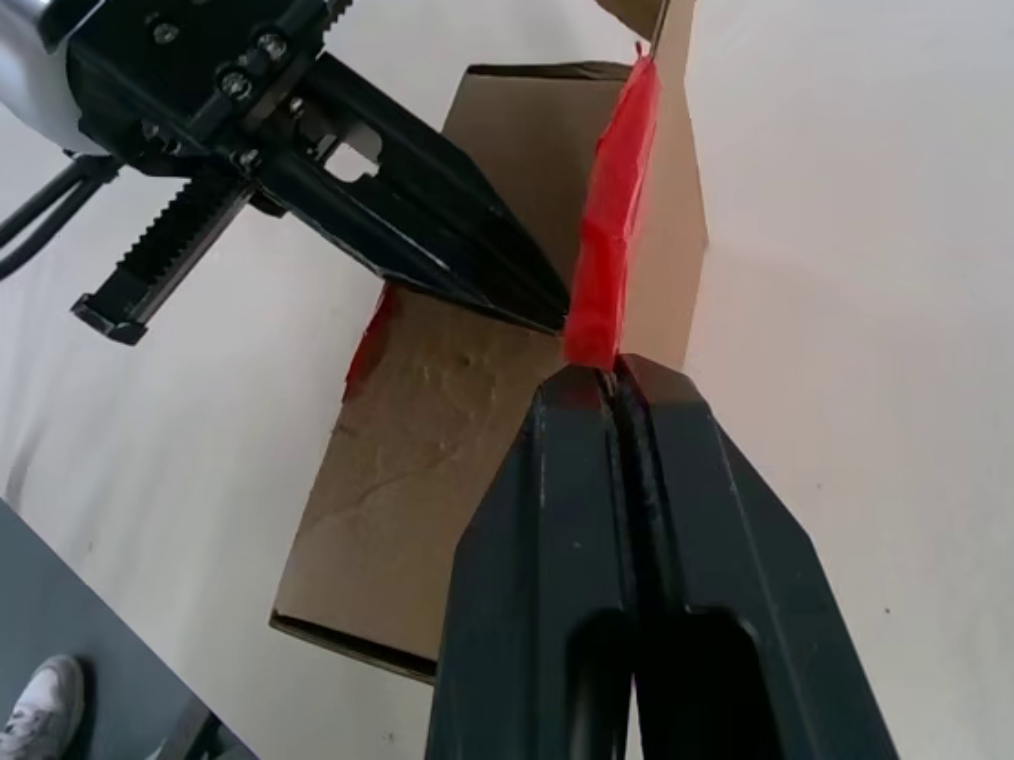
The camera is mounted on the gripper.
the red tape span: 4.4 cm
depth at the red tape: 9.5 cm
